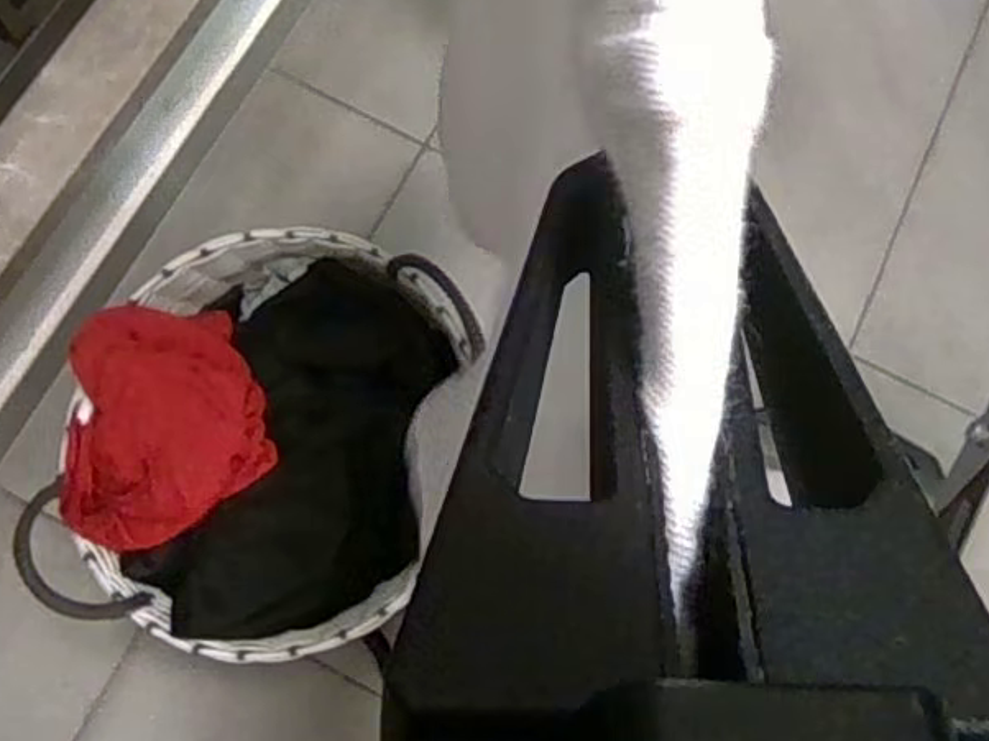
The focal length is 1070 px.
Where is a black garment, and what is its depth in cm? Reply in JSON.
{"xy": [324, 444], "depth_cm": 93.7}
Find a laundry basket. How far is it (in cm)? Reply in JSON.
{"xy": [291, 630], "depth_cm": 90.4}
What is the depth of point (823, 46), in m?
1.462
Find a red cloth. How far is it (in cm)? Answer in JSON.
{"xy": [158, 421], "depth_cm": 88.4}
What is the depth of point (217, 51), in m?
1.260
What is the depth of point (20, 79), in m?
1.029
